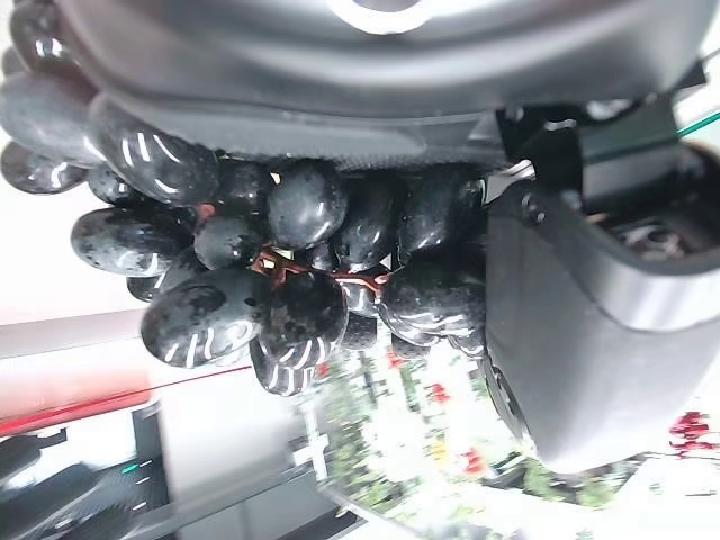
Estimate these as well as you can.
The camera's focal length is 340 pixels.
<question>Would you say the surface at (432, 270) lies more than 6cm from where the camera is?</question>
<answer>Yes</answer>
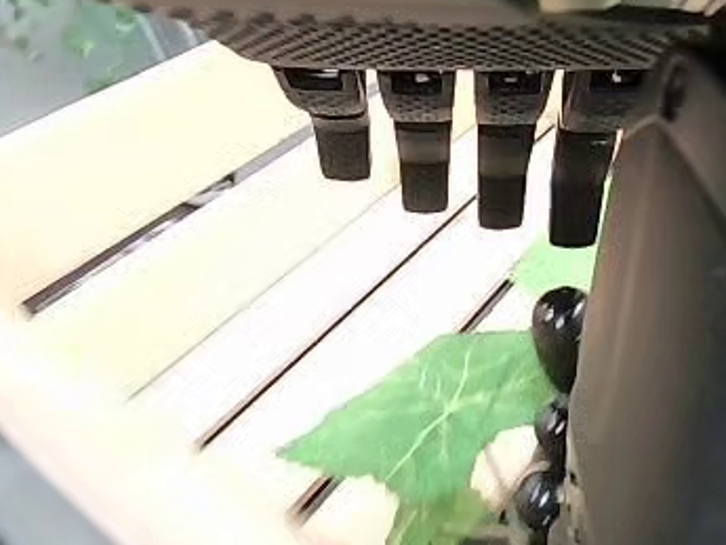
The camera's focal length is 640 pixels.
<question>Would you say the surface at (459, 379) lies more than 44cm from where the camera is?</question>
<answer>No</answer>
